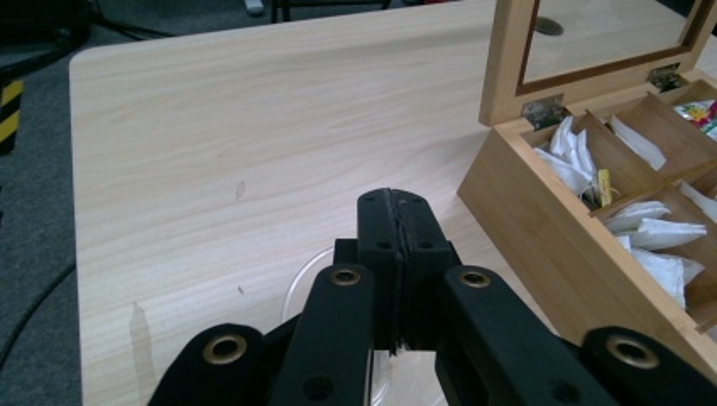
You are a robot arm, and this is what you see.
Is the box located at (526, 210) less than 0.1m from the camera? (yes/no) No.
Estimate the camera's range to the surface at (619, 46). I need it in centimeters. 27.2cm, roughly.
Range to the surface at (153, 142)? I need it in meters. That's 0.299m.
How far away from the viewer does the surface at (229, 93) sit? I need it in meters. Around 0.343m.
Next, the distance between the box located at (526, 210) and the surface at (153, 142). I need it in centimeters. The distance is about 28.9cm.
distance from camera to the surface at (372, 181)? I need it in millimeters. 299mm, roughly.
